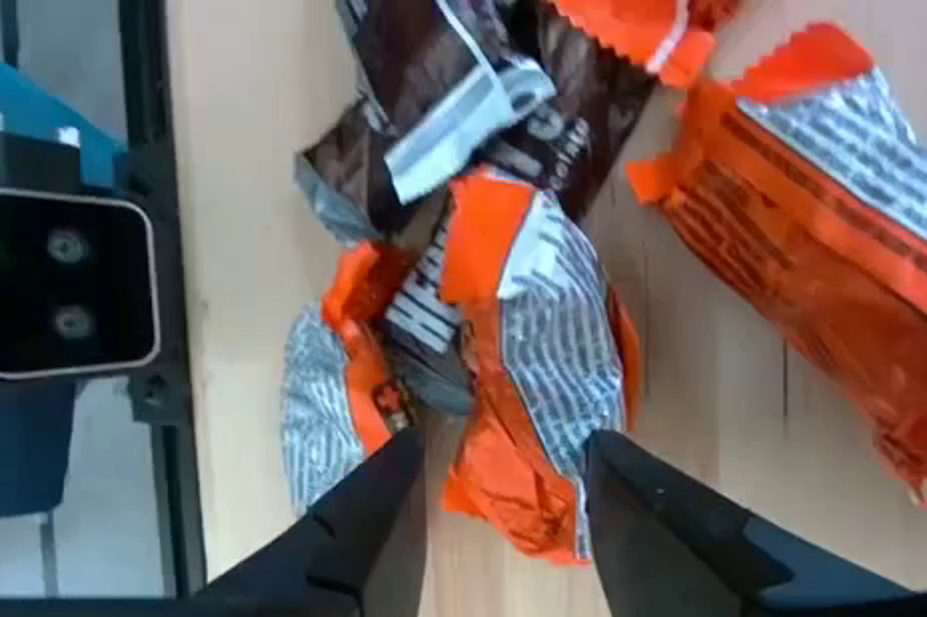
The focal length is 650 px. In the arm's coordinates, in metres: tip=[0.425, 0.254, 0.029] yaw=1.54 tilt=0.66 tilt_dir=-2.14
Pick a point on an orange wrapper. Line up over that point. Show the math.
Orange wrapper: at (524, 378)
Going straight down, the gripper lands at: (522, 465)
Gap right in the picture ≈ 0.003 m
Gap up in the picture ≈ 0.015 m
Picture right, in the arm's axes = (cos(yaw), sin(yaw)) = (cos(1.54), sin(1.54)) = (0.031, 1.000)
Picture up, in the arm's axes = (-sin(yaw), cos(yaw)) = (-1.000, 0.031)
Move = gap right × picture right + gap up × picture up = 0.003 × (0.031, 1.000) + 0.015 × (-1.000, 0.031) = (-0.015, 0.003) m
Target = tip + move = (0.425, 0.254) + (-0.015, 0.003) = (0.410, 0.257) m
Distance to move = √((-0.015)² + 0.003²) = 0.015 m
Lined up to begin with (within 0.02 m)? 0.015 < 0.02, so yes
